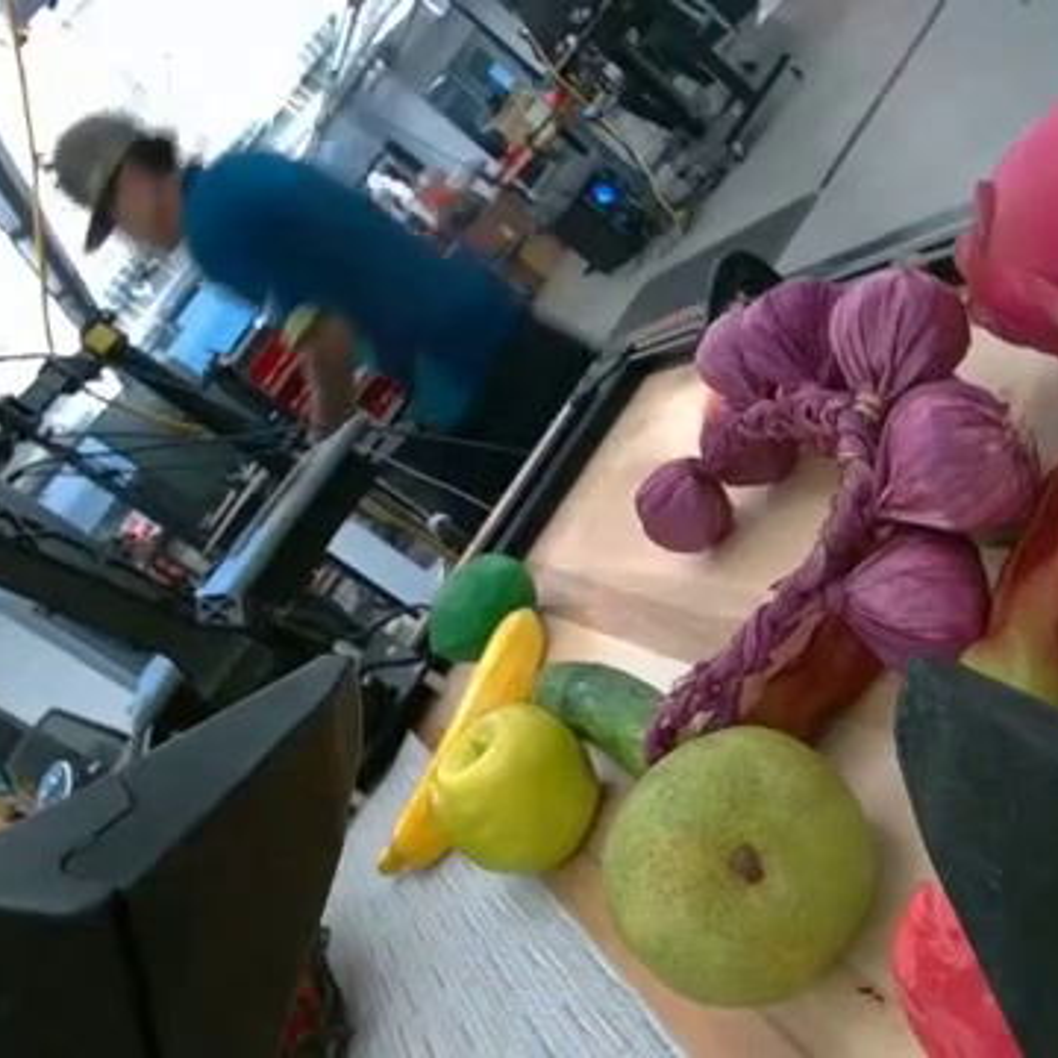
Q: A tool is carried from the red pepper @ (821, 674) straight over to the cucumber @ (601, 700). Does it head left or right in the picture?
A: left
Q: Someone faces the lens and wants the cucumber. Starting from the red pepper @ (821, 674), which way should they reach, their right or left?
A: right
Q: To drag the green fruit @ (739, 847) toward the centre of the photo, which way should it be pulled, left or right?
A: left
